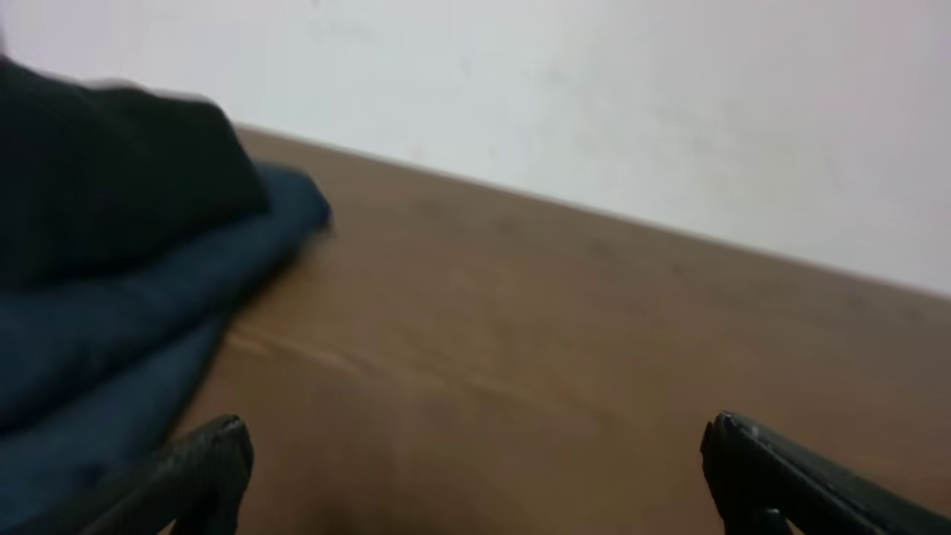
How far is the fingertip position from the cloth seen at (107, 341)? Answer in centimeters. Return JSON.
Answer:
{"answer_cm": 21.8}
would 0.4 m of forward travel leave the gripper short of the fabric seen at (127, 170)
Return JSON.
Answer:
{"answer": false}
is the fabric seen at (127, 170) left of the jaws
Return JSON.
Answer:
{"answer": true}
